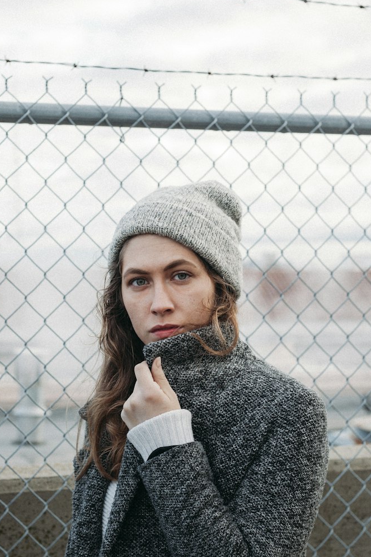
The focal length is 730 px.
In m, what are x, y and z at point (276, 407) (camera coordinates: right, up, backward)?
(0.18, -0.25, -1.42)

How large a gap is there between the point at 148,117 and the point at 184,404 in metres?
1.10

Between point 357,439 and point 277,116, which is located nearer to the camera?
point 277,116

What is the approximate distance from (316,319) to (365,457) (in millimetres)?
14573

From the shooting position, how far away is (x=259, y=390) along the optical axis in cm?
147

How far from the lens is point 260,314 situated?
2.60m

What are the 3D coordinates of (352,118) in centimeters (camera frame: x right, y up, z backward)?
(57, 54, -250)

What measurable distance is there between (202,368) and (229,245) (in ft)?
1.00

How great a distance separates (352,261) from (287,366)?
499 inches

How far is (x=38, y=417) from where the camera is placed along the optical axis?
590 cm

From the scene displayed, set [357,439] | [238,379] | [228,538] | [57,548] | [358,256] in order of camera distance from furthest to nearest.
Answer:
[357,439] → [358,256] → [57,548] → [238,379] → [228,538]

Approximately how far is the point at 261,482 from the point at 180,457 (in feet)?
0.52

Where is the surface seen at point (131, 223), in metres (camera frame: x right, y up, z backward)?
(-0.12, 0.12, -1.63)

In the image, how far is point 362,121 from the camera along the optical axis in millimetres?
2512

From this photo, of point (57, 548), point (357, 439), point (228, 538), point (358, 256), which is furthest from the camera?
point (357, 439)

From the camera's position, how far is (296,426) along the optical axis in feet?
4.55

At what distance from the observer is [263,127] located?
7.86 ft

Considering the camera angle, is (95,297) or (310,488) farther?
(95,297)

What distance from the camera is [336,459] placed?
2806 millimetres

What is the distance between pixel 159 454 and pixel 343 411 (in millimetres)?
13333

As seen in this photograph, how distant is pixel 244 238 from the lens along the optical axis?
2347 millimetres

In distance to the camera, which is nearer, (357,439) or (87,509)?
(87,509)

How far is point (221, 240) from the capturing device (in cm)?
165
